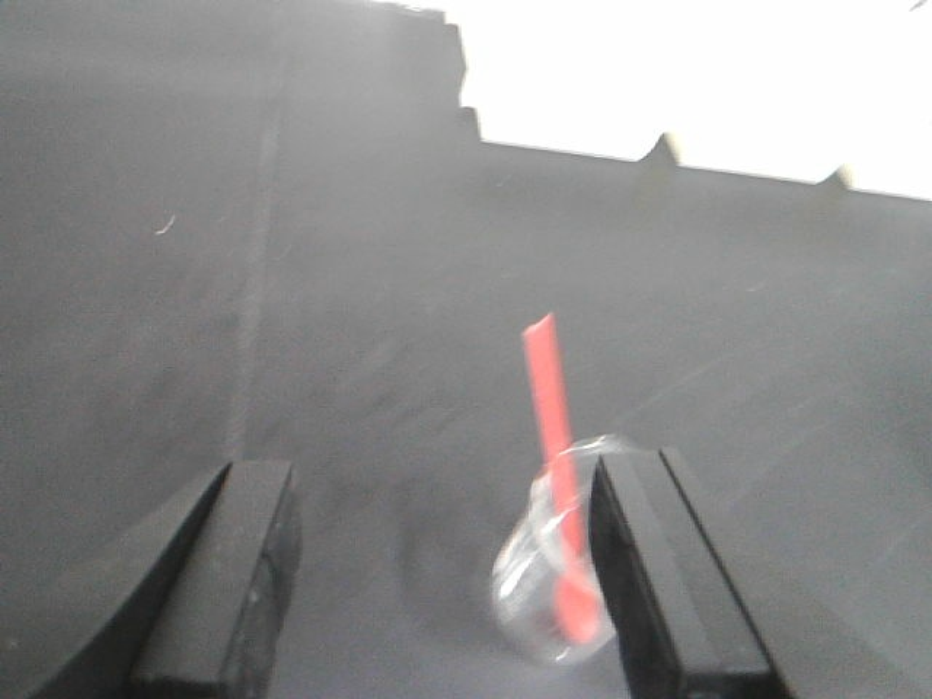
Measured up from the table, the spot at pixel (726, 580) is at 21.0cm.
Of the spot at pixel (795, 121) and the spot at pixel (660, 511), the spot at pixel (660, 511) is higher.
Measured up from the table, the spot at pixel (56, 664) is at 20.8cm.
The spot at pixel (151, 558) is 19.8cm above the table.
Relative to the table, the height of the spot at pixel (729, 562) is 20.9cm.
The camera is 28.3cm above the table.
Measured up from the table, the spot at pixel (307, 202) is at 0.0cm.
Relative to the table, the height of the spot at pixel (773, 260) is 0.0cm.
